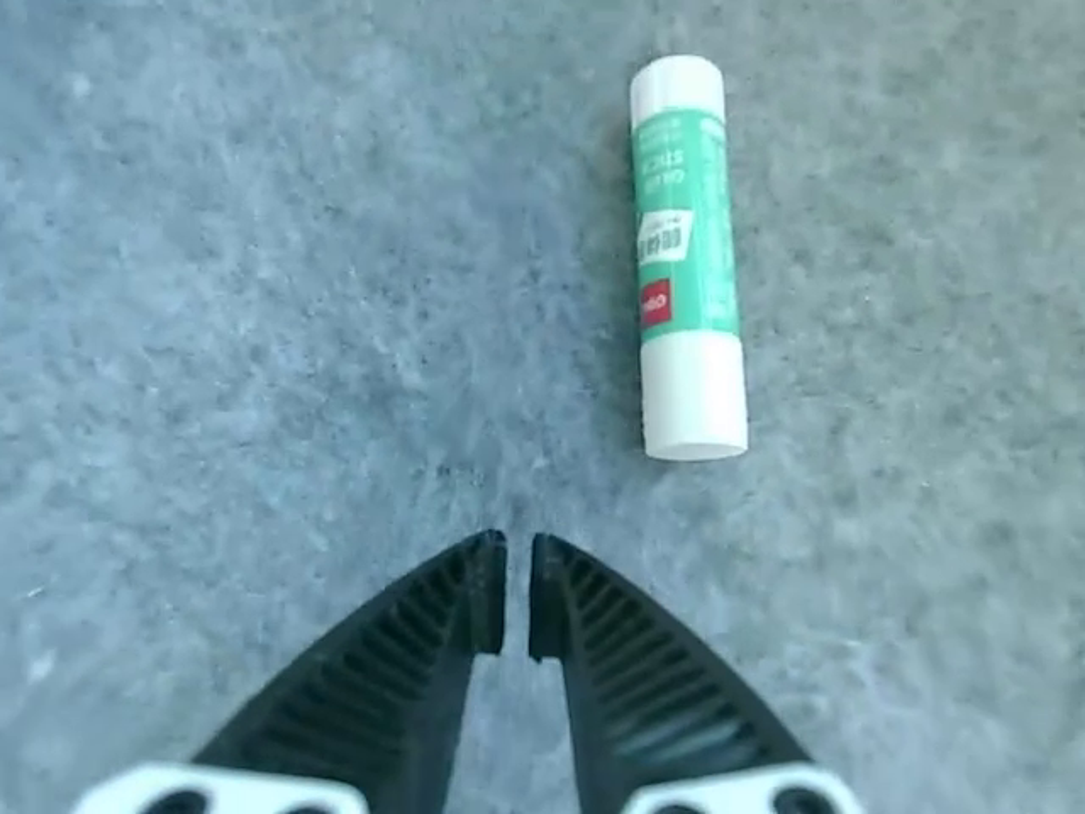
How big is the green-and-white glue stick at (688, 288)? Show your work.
Real size ≈ 8.6 cm
Endpoints: (677, 54), (697, 459)
Size in the image = sqrt((697 - 677)^2 + (459 - 54)^2) = 405 px
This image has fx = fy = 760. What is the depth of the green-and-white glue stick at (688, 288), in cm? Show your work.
Distance from the camera = focal length * real size / size in the image = 760 * 8.6 / 405 = 16.1 cm
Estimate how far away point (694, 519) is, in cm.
15.6
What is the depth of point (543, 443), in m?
0.157
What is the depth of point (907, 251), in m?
0.176
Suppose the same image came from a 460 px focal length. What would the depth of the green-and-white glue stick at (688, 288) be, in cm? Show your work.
Distance from the camera = focal length * real size / size in the image = 460 * 8.6 / 405 = 9.8 cm
